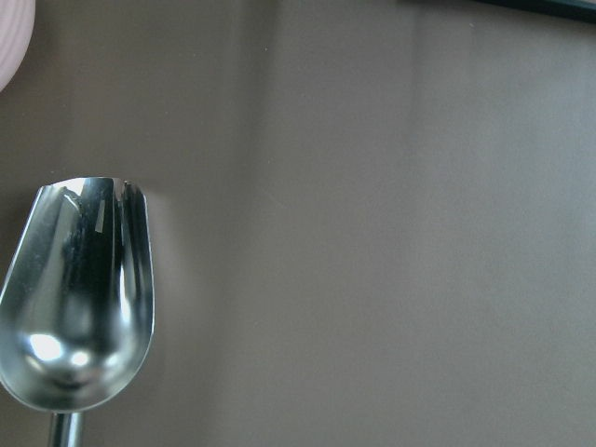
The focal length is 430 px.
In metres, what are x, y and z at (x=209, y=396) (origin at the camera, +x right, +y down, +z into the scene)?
(-0.062, 0.122, 0.301)

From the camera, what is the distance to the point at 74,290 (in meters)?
0.278

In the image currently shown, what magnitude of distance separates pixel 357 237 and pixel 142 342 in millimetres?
159

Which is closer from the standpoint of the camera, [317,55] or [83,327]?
[83,327]

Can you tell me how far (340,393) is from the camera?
30.4 cm

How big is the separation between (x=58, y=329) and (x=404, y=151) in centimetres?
26.0

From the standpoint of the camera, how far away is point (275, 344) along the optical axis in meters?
0.303

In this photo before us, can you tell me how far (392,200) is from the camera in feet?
1.008

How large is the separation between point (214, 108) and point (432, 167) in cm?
16.0

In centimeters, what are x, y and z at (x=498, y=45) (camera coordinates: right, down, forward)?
(14.5, -12.8, 31.2)

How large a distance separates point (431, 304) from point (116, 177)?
23.9cm

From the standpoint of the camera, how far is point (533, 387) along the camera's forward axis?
0.309 m

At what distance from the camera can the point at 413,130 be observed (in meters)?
0.308

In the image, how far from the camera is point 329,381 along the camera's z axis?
30.4 centimetres

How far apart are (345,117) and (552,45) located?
162 millimetres

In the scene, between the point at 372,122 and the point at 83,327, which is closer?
the point at 83,327

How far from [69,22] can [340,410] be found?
0.333 m

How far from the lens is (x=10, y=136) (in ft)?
0.980

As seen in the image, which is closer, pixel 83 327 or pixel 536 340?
pixel 83 327

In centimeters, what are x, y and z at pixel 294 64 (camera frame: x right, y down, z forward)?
(-0.3, -11.2, 30.6)

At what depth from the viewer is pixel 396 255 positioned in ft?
1.006
